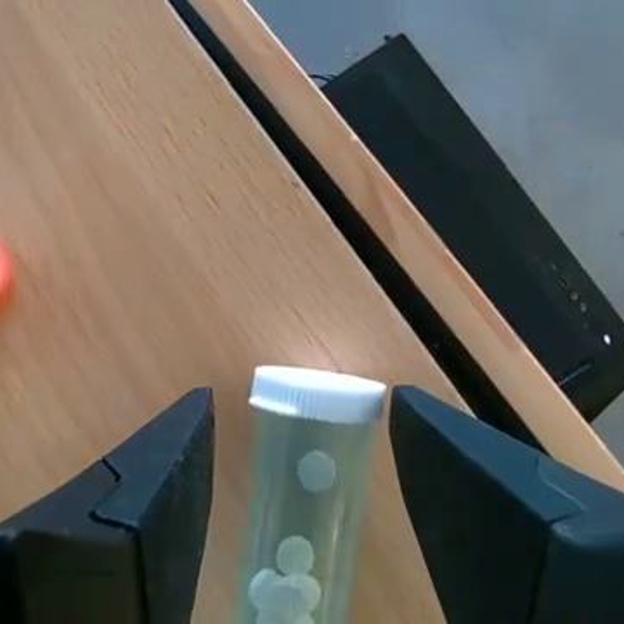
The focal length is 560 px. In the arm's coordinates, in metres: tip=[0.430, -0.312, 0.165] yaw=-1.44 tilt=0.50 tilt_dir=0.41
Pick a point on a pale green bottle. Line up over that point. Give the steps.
Pale green bottle: pixel (304, 519)
Where the gripper would land: (314, 409)
Offset right in the image ≈ -0.003 m
Offset up in the image ≈ -0.022 m
Image right, in the arm's axes = (cos(yaw), sin(yaw)) = (cos(-1.44), sin(-1.44)) = (0.130, -0.991)
Image up, in the arm's axes = (-sin(yaw), cos(yaw)) = (0.991, 0.130)
Move = offset right × image right + offset up × image up = -0.003 × (0.130, -0.991) + (-0.022) × (0.991, 0.130) = (-0.022, 0.000) m
Goal = tip + move = (0.430, -0.312) + (-0.022, 0.000) = (0.408, -0.312) m
Distance to move = √((-0.022)² + 0.000²) = 0.022 m
Lined up before moving (within 0.02 m)? 0.022 ≥ 0.02, so no
